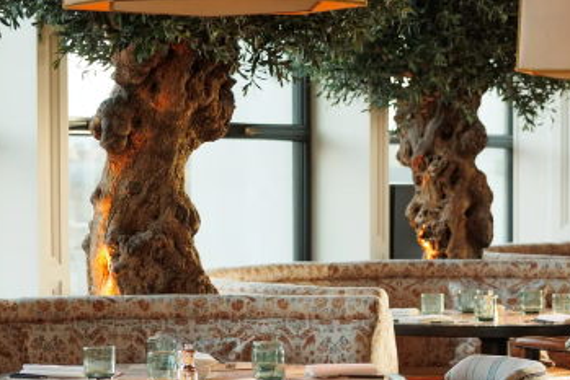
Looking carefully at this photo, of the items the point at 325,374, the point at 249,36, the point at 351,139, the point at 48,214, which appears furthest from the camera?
the point at 351,139

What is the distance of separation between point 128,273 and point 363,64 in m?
2.62

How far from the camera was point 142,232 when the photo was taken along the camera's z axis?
22.3 ft

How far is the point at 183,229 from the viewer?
22.6 feet

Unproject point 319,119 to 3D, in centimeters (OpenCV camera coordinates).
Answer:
(23, -47, 1051)

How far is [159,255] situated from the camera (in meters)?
6.78

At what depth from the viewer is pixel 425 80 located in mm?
8894

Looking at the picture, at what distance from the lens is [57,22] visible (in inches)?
241

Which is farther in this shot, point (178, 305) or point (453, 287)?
point (453, 287)

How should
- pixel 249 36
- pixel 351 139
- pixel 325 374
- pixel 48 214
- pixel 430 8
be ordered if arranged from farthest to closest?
pixel 351 139 → pixel 430 8 → pixel 48 214 → pixel 249 36 → pixel 325 374

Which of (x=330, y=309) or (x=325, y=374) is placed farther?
(x=330, y=309)

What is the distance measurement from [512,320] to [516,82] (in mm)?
2587

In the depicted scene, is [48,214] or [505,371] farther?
[48,214]

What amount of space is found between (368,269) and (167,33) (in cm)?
283

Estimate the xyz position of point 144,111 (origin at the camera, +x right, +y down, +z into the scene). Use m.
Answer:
(-0.61, -0.34, 6.77)

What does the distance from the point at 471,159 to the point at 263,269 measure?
214 cm

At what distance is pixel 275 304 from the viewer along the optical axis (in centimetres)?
641

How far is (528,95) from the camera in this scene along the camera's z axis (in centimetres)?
972

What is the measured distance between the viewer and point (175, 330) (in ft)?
20.8

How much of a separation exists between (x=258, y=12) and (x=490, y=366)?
140cm

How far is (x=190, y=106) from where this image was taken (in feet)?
22.4

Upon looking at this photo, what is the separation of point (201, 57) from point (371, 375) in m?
2.14

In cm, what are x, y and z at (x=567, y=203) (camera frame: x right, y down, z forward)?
(224, 10, 1240)
